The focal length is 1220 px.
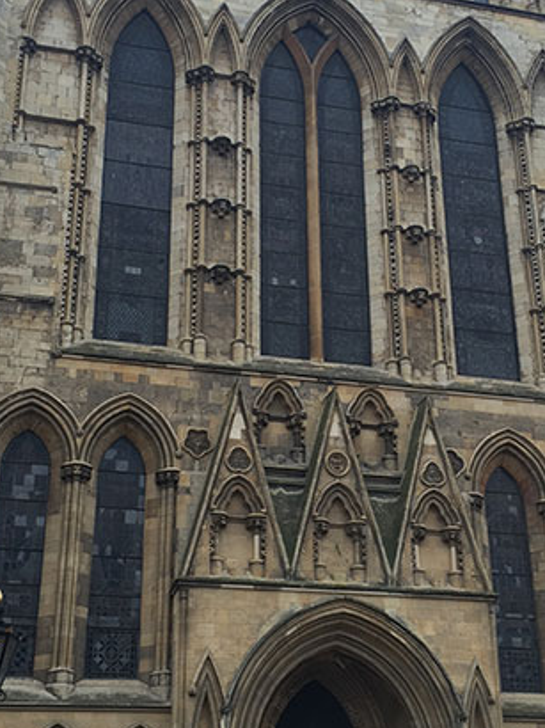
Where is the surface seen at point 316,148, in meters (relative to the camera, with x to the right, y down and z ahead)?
(0.83, -4.03, 22.71)

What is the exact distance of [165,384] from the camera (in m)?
19.6

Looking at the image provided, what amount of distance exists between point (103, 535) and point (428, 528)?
16.3ft

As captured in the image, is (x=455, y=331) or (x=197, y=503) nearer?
(x=197, y=503)

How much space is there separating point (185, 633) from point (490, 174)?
1132 centimetres

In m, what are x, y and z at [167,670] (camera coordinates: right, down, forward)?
(-1.51, 4.41, 17.79)

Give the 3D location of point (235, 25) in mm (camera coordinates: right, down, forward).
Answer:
(-699, -6350, 22763)

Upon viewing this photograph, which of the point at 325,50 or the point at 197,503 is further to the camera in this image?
the point at 325,50

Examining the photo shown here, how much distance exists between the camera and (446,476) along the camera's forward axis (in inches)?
753

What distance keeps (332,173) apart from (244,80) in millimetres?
2363

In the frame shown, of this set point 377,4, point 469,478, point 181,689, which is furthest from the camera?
point 377,4

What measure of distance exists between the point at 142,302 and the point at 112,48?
5203 mm

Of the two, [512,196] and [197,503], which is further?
[512,196]

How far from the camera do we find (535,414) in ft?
69.6

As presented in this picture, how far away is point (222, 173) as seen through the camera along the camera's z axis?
21.6 metres

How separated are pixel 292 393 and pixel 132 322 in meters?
2.93

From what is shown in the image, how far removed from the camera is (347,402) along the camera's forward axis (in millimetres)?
20276

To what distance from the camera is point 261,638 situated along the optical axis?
17122mm

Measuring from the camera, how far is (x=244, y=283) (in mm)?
20777

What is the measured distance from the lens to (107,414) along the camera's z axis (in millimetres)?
19152

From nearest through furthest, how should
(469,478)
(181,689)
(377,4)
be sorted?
1. (181,689)
2. (469,478)
3. (377,4)

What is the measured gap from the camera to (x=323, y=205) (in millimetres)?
22434

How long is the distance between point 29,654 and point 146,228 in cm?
751
